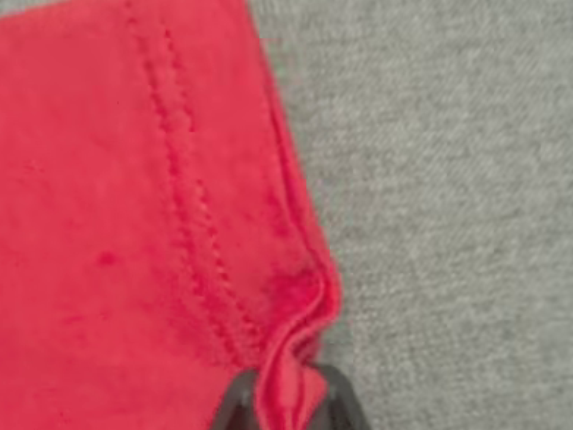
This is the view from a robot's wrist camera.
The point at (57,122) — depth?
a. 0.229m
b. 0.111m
b
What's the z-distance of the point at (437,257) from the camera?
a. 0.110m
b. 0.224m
a
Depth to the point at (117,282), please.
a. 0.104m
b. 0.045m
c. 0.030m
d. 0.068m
a
